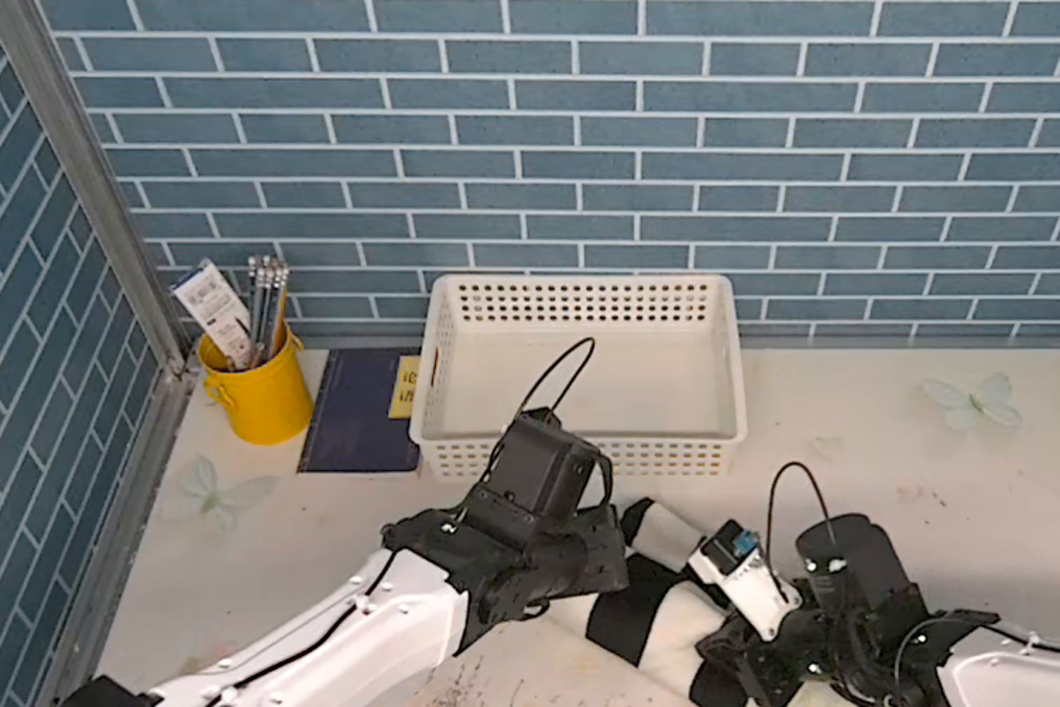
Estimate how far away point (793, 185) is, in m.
1.10
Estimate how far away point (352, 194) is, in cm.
111.1
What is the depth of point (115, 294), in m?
1.16
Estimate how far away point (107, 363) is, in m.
1.13
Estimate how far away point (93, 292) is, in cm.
110.7
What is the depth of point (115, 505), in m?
1.14
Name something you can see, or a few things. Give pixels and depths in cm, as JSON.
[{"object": "dark blue notebook", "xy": [350, 426], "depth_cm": 113.8}, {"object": "pens in cup", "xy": [270, 277], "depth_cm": 104.7}, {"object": "white paper tag in cup", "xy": [208, 297], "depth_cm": 105.4}, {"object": "yellow pen cup", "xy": [267, 400], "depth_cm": 107.9}]
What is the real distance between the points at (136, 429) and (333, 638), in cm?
79.4
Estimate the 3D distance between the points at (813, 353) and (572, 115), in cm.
42.0
